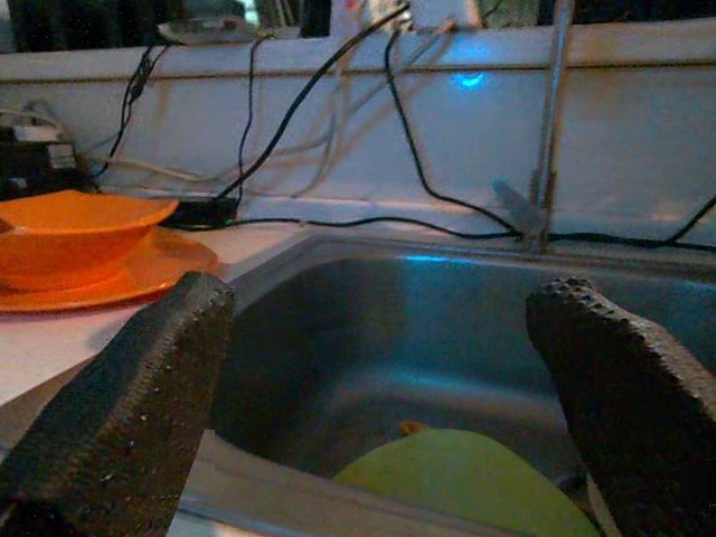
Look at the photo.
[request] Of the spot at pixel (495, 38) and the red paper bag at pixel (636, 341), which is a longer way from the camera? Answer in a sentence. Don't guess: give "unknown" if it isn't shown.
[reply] unknown
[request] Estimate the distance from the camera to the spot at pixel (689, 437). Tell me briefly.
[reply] About 2.4 in from the camera.
